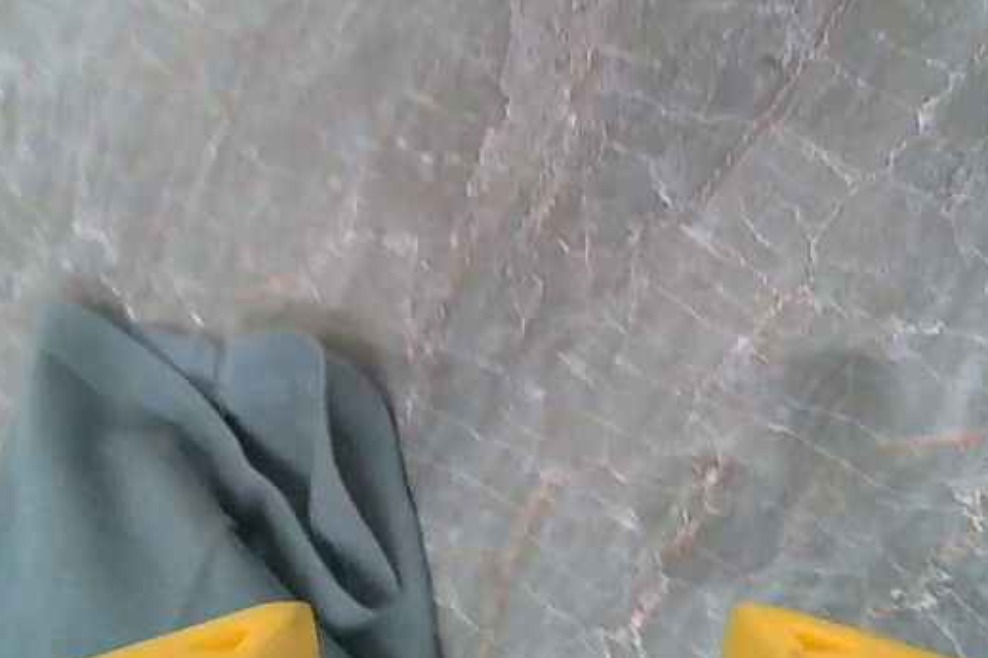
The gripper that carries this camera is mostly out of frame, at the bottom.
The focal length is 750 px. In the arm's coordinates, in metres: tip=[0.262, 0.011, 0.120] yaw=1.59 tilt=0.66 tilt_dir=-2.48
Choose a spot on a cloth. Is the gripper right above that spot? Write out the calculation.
Cloth: pixel (189, 479)
Going straight down, the gripper lands at: (694, 518)
Offset right in the picture ~ -0.162 m
Offset up in the picture ~ 0.004 m
Picture right, in the arm's axes = (cos(yaw), sin(yaw)) = (cos(1.59), sin(1.59)) = (-0.019, 1.000)
Picture up, in the arm's axes = (-sin(yaw), cos(yaw)) = (-1.000, -0.019)
Move = offset right * picture right + offset up * picture up = -0.162 * (-0.019, 1.000) + 0.004 * (-1.000, -0.019) = (-0.001, -0.162) m
New position = tip + move = (0.262, 0.011) + (-0.001, -0.162) = (0.261, -0.151) m
Distance to move = sqrt((-0.001)**2 + (-0.162)**2) = 0.162 m
Lined up (within 0.02 m)? 0.162 >= 0.02, so no
